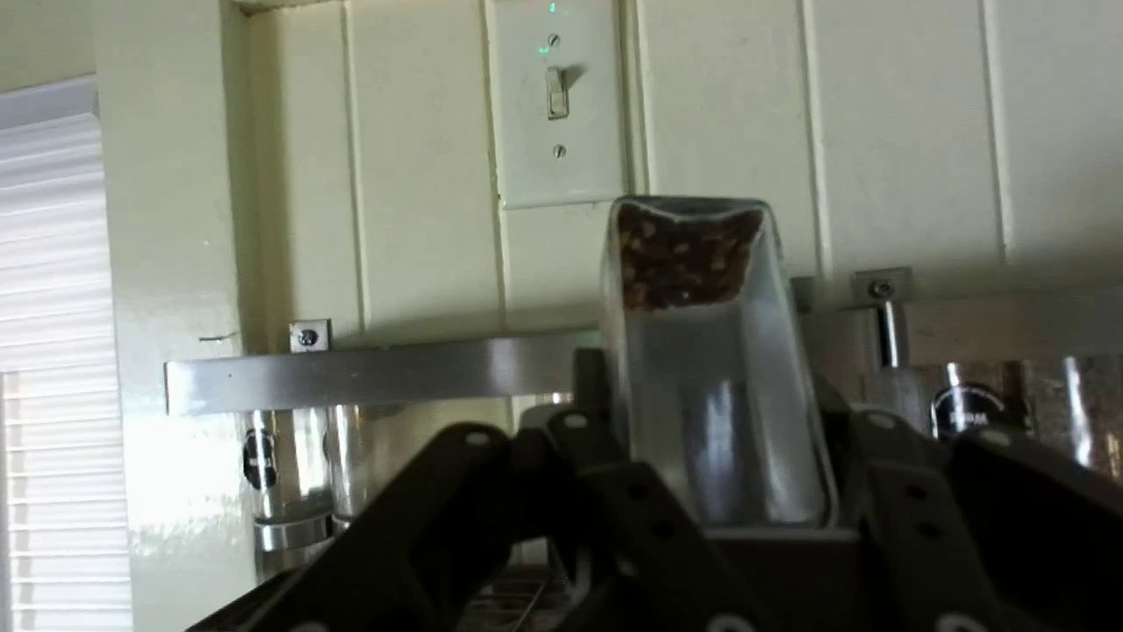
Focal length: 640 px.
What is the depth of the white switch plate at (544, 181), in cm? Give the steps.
Real size ≈ 7.0 cm
Opposite edges: (493, 105), (621, 97)
Apparent size = √((621 - 493)² + (105 - 97)²) = 128 px
Distance = focal length × real size / apparent size = 640 × 7.0 / 128 = 35.0 cm
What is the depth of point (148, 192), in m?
0.36
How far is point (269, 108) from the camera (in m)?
0.37
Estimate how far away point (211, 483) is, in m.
0.34
